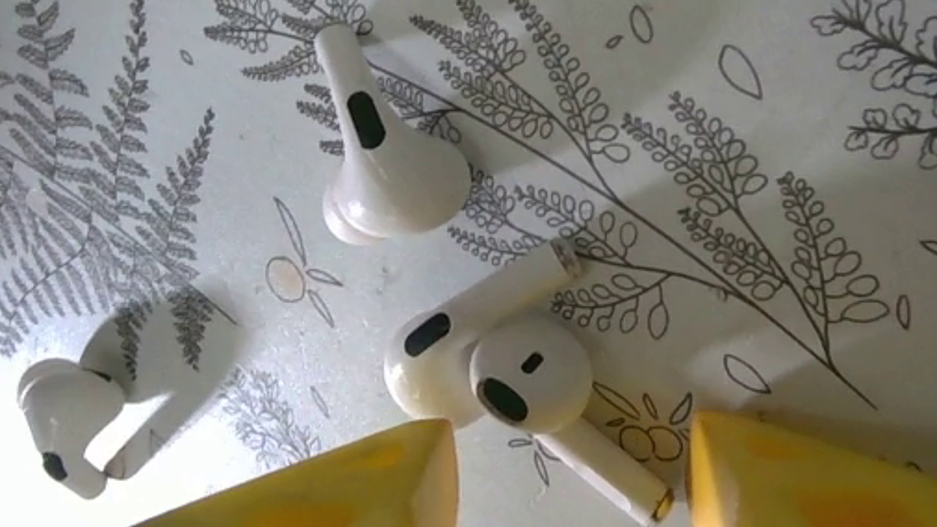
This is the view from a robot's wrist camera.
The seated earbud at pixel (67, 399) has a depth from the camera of 0.136 m.
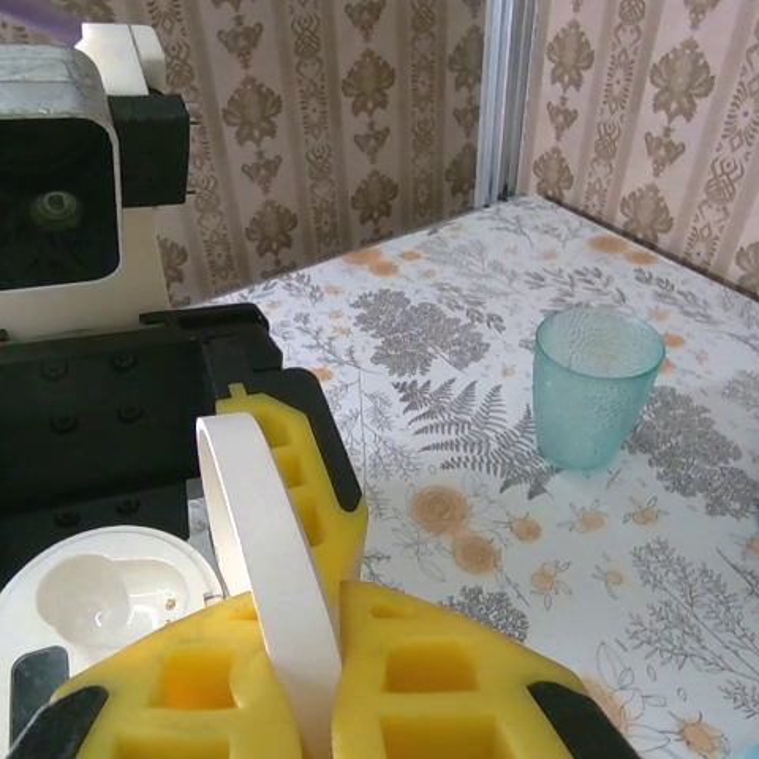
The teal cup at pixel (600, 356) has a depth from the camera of 0.411 m.
